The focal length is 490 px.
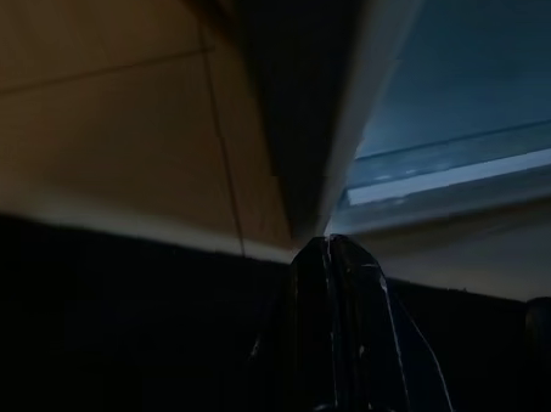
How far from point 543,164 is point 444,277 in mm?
284

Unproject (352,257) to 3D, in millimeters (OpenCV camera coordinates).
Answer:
(15, 10, 93)

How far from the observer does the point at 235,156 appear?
0.652 meters

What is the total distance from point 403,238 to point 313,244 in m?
0.527

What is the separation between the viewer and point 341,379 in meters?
0.067

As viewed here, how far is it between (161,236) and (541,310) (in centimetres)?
48.3

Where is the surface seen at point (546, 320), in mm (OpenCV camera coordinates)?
(326, 138, 574)

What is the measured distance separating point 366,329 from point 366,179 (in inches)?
11.12

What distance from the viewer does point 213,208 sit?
0.643 m

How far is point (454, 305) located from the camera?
58.8 centimetres

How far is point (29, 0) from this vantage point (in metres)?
0.775

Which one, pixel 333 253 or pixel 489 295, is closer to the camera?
pixel 333 253

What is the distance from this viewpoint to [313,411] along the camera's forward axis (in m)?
0.066

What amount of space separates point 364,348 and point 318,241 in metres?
0.032

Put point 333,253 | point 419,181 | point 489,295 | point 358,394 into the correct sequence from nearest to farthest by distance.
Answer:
1. point 358,394
2. point 333,253
3. point 419,181
4. point 489,295

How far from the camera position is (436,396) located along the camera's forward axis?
0.222 ft

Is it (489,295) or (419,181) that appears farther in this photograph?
(489,295)

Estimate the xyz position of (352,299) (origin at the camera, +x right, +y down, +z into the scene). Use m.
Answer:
(0.013, 0.015, 0.080)

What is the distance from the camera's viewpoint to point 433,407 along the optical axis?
66 mm

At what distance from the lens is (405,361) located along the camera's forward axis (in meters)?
0.071

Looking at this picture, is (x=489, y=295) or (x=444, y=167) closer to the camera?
(x=444, y=167)

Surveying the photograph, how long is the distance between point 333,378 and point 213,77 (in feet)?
2.136

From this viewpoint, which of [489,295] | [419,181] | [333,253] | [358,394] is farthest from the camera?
[489,295]
